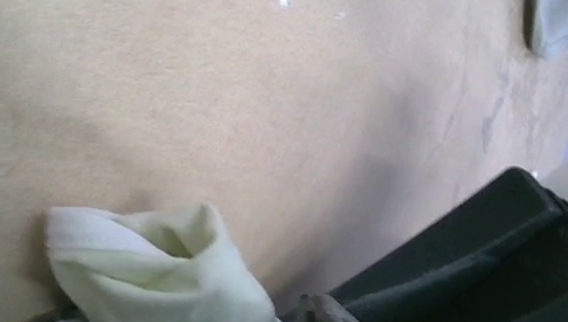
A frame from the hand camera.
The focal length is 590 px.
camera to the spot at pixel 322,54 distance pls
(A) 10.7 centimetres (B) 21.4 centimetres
B
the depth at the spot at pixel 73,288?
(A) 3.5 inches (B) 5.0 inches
B
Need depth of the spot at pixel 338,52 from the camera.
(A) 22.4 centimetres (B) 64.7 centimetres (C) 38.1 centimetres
A
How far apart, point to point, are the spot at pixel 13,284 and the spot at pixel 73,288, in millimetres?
13 millimetres
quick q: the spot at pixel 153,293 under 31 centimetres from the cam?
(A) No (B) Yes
B
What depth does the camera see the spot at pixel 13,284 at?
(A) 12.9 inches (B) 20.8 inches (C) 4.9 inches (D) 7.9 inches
C
